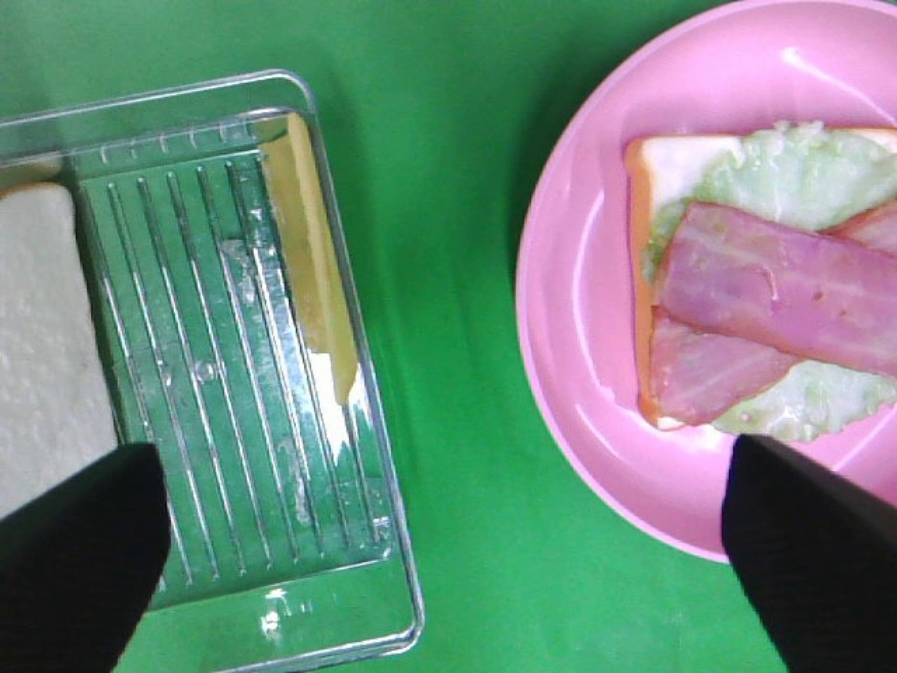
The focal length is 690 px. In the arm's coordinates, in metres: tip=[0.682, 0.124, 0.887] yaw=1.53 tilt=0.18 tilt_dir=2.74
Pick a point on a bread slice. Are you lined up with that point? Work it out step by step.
Bread slice: at (58, 426)
Where the gripper would land: (412, 309)
Gap right in the picture: about -0.118 m
Gap up in the picture: about -0.032 m
Picture right, in the arm's axes = (cos(yaw), sin(yaw)) = (cos(1.53), sin(1.53)) = (0.041, 0.999)
Picture up, in the arm's axes = (-sin(yaw), cos(yaw)) = (-0.999, 0.041)
Move = gap right * picture right + gap up * picture up = -0.118 * (0.041, 0.999) + (-0.032) * (-0.999, 0.041) = (0.027, -0.119) m
New position = tip + move = (0.682, 0.124) + (0.027, -0.119) = (0.709, 0.005) m
Distance to move = sqrt(0.027^2 + (-0.119)^2) = 0.122 m
Lined up (within 0.02 m)? 0.122 >= 0.02, so no
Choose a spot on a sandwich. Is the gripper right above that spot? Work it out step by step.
Sandwich: at (764, 230)
Where the gripper would land: (412, 309)
Gap right in the picture: about 0.125 m
Gap up in the picture: about 0.035 m
Picture right, in the arm's axes = (cos(yaw), sin(yaw)) = (cos(1.53), sin(1.53)) = (0.041, 0.999)
Picture up, in the arm's axes = (-sin(yaw), cos(yaw)) = (-0.999, 0.041)
Move = gap right * picture right + gap up * picture up = 0.125 * (0.041, 0.999) + 0.035 * (-0.999, 0.041) = (-0.030, 0.126) m
New position = tip + move = (0.682, 0.124) + (-0.030, 0.126) = (0.652, 0.250) m
Distance to move = sqrt((-0.030)^2 + 0.126^2) = 0.130 m
Lined up (within 0.02 m)? 0.130 >= 0.02, so no
